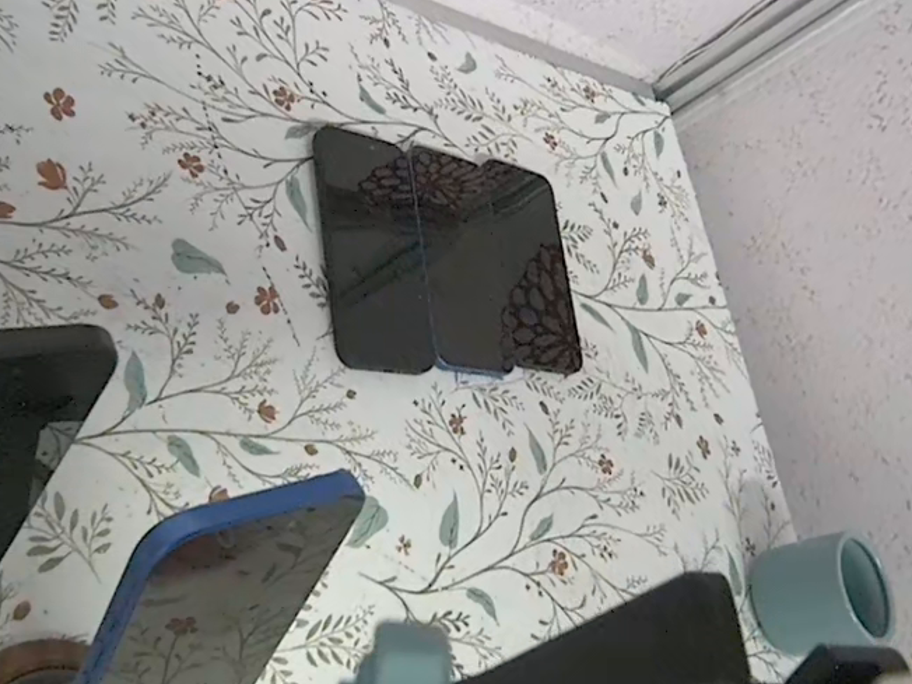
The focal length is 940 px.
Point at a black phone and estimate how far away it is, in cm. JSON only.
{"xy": [365, 181], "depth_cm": 57.4}
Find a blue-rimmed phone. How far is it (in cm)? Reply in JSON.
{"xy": [225, 565], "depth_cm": 24.2}
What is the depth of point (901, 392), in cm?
78.9
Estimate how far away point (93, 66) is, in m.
0.486
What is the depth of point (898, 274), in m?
0.792
